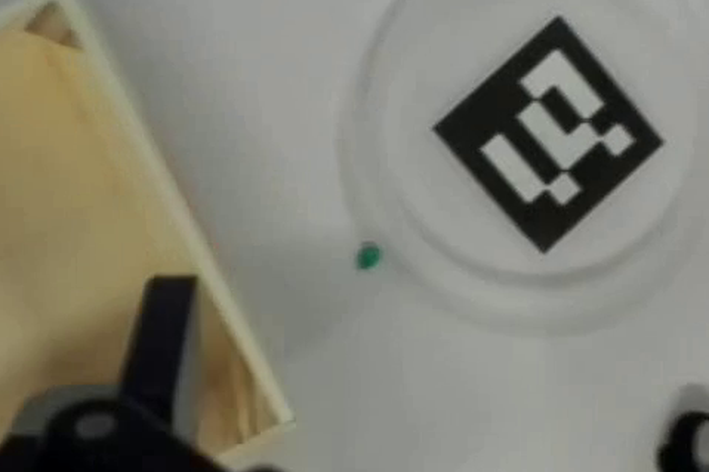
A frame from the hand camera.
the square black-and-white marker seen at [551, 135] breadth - 5.5 cm
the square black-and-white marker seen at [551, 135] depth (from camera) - 35.5 cm
